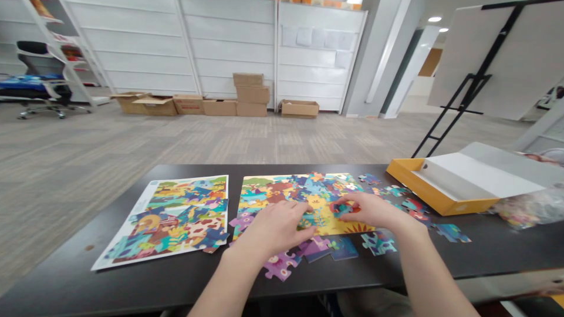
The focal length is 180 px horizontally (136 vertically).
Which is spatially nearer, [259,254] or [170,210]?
[259,254]

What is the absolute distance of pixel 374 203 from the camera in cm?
31.0

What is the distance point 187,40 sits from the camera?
2.214 m

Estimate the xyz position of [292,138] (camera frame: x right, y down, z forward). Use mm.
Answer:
(123, -302, 2069)

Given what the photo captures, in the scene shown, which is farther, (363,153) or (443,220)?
(363,153)

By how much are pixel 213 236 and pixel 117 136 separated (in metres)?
2.421

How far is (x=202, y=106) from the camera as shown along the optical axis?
2763 mm

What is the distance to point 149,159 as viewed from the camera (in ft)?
5.380

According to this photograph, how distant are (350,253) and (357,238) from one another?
0.038 metres

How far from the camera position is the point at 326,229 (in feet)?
1.157

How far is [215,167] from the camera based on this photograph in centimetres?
163.6

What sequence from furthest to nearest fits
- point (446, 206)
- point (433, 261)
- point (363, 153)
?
point (363, 153)
point (446, 206)
point (433, 261)

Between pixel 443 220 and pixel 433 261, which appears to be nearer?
pixel 433 261

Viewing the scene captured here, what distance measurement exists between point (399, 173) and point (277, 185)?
0.352 metres

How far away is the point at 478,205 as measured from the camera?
1.213 ft

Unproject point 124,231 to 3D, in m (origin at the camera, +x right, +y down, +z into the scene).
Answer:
(-0.281, 0.173, 0.359)

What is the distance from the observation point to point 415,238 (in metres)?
0.245

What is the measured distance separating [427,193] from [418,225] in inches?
8.79

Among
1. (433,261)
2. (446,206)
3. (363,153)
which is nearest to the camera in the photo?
(433,261)

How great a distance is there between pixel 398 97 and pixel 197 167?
10.790ft

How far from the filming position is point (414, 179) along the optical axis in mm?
456

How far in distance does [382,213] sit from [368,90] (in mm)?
3038

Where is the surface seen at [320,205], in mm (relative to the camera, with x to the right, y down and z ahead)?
(89, 141, 412)
